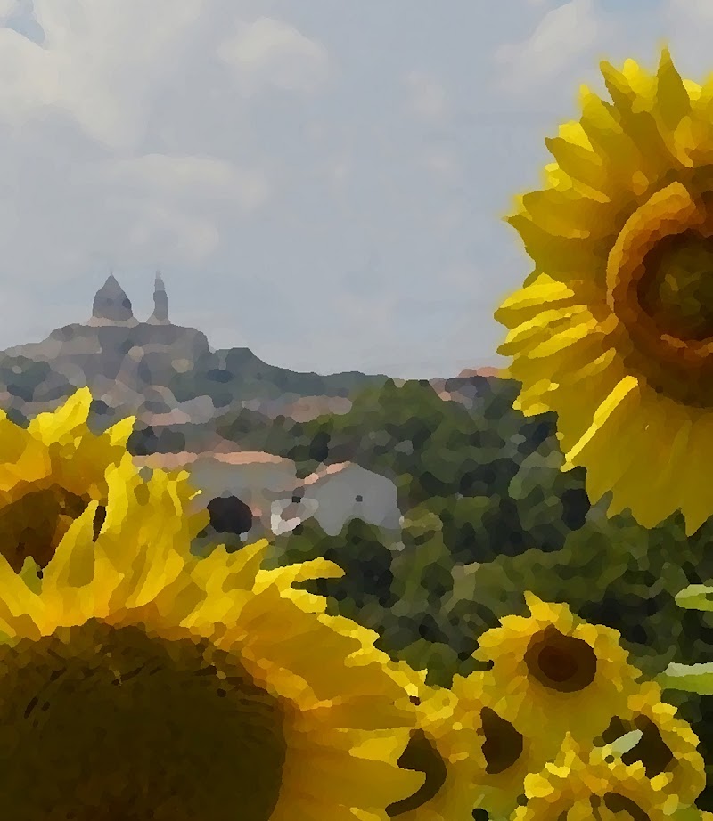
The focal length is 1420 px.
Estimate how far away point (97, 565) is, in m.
1.55
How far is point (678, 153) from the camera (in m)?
1.60
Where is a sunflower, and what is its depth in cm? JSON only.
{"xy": [596, 792], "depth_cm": 200.2}
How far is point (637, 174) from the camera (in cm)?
161.7
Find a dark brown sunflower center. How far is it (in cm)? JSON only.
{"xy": [421, 764], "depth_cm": 183.1}
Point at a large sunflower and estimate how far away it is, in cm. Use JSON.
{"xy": [557, 673], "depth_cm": 220.8}
